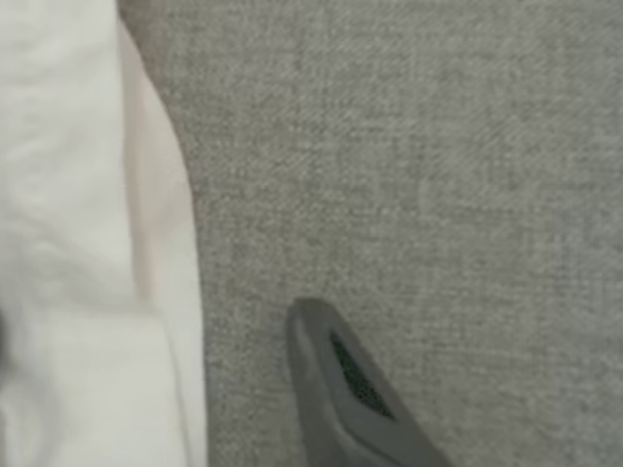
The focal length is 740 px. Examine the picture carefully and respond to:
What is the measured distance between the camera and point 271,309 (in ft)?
0.31

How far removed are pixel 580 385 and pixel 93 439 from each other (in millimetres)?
58

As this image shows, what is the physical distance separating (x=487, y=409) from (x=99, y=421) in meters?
0.05

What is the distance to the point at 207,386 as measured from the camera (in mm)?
91

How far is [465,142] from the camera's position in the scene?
107mm

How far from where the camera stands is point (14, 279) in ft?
0.29

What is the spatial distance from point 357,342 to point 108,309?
0.03m

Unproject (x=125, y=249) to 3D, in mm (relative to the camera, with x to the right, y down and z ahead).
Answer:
(-24, 2, 92)

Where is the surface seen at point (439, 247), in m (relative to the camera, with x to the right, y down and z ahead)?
(0.016, 0.002, 0.099)

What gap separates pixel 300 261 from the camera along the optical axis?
3.87 inches

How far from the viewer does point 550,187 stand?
0.10 metres

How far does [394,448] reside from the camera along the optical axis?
0.269 feet

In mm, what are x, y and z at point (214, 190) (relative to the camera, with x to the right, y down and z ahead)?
(-14, -6, 103)

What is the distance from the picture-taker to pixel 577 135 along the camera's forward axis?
0.11m

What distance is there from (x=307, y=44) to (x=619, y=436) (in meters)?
0.07

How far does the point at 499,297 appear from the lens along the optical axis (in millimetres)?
97

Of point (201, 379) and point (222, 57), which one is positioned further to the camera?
point (222, 57)

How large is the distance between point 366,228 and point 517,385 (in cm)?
2.7

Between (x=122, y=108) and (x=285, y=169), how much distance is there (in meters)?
0.02
